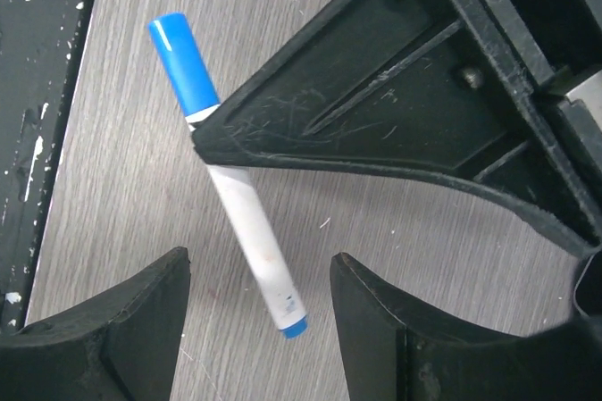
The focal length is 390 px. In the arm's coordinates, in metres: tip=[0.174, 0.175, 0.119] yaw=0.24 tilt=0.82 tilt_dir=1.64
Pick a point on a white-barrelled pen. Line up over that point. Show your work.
White-barrelled pen: at (249, 218)
Spot straight below the gripper: (258, 260)
Offset right in the picture ≈ -0.005 m
Offset up in the picture ≈ 0.018 m
Picture right, in the arm's axes = (cos(yaw), sin(yaw)) = (cos(0.24), sin(0.24)) = (0.971, 0.238)
Picture up, in the arm's axes = (-sin(yaw), cos(yaw)) = (-0.238, 0.971)
Move = offset right · picture right + offset up · picture up = -0.005 · (0.971, 0.238) + 0.018 · (-0.238, 0.971) = (-0.009, 0.016) m
Goal = tip + move = (0.174, 0.175) + (-0.009, 0.016) = (0.165, 0.191) m
Distance to move = √((-0.009)² + 0.016²) = 0.018 m
Lined up before the move (within 0.02 m)? 0.018 < 0.02, so yes
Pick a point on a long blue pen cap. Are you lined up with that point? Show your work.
Long blue pen cap: at (179, 62)
Spot straight below the gripper: (258, 260)
Offset right in the picture ≈ -0.028 m
Offset up in the picture ≈ 0.068 m
Picture right, in the arm's axes = (cos(yaw), sin(yaw)) = (cos(0.24), sin(0.24)) = (0.971, 0.238)
Picture up, in the arm's axes = (-sin(yaw), cos(yaw)) = (-0.238, 0.971)
Move = offset right · picture right + offset up · picture up = -0.028 · (0.971, 0.238) + 0.068 · (-0.238, 0.971) = (-0.043, 0.059) m
Goal = tip + move = (0.174, 0.175) + (-0.043, 0.059) = (0.131, 0.234) m
Distance to move = √((-0.043)² + 0.059²) = 0.073 m
Lined up (within 0.02 m)? 0.073 ≥ 0.02, so no
